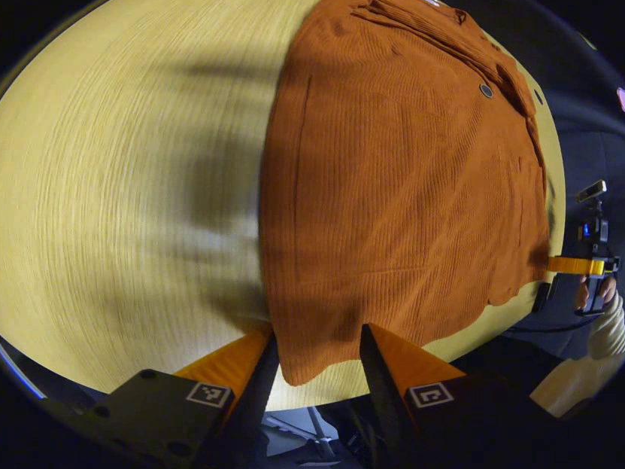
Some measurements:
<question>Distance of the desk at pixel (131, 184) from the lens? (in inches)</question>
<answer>Maybe 4.1 in.</answer>
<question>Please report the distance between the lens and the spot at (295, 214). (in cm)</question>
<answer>I'd say 13.5 cm.</answer>
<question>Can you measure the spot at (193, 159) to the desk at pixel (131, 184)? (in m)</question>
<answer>The distance is about 0.041 m.</answer>
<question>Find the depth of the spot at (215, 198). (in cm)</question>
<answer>Looks like 12.1 cm.</answer>
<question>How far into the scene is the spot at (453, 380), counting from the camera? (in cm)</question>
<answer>The depth is 6.5 cm.</answer>
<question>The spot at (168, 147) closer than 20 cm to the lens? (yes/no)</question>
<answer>Yes.</answer>
